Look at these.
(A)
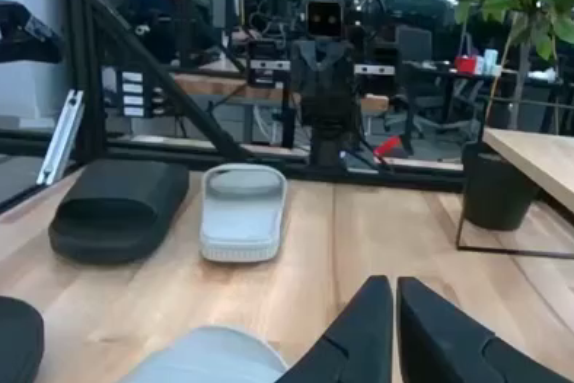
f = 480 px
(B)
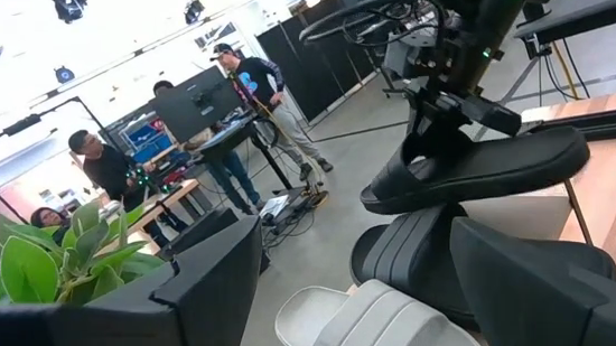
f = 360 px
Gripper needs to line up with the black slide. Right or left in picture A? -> left
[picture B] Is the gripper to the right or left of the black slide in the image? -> left
